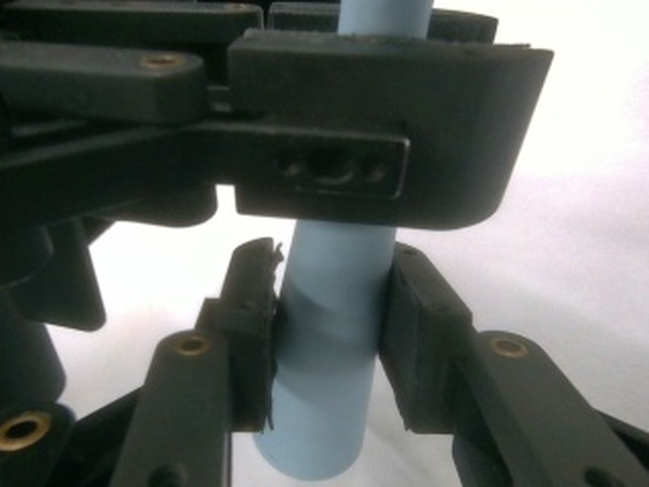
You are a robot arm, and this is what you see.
1. Which of the two, the spot at 495,406 or the spot at 341,366, is further from the camera?
The spot at 341,366.
2. i need the depth for the spot at 449,459
Report lengths in centimetres.
13.1 centimetres.
3. Depth to the spot at 617,315, please. Report lengths in centimetres.
13.8 centimetres.
4. The spot at 82,337 and the spot at 45,445: which one is nearer to the camera?
The spot at 45,445.
5. From where this photo was taken, how far away is the spot at 268,370? Report lengths in centimetres.
9.2 centimetres.
